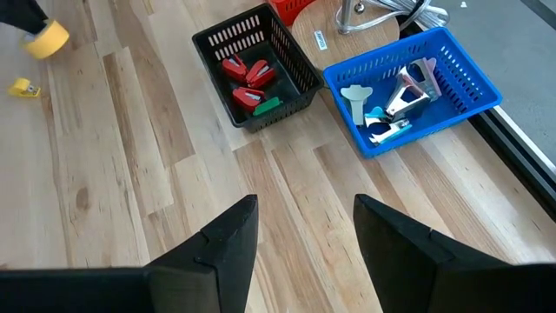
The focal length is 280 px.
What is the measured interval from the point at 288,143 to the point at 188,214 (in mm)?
148

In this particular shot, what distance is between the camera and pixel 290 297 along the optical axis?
0.29m

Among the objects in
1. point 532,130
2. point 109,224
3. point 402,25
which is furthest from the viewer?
point 532,130

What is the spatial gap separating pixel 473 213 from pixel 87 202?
17.85 inches

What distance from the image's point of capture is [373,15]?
368 mm

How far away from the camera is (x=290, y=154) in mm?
347

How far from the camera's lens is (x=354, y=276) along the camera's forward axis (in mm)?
289

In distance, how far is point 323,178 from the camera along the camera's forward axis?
33.1 cm

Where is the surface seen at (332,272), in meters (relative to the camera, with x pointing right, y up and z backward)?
(0.051, -0.121, -0.293)

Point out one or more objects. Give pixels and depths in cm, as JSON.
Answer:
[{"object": "black basket", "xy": [260, 74], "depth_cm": 37.5}]

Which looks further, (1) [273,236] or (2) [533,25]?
(2) [533,25]

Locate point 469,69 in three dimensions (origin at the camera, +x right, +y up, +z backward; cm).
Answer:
(20.3, 9.4, -30.3)

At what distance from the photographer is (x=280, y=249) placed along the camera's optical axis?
307 mm

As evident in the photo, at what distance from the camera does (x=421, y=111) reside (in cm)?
33.7

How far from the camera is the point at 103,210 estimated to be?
34.6 centimetres

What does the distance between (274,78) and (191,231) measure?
0.22m

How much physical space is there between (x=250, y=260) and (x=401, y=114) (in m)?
0.29

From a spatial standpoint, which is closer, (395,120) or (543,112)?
(395,120)
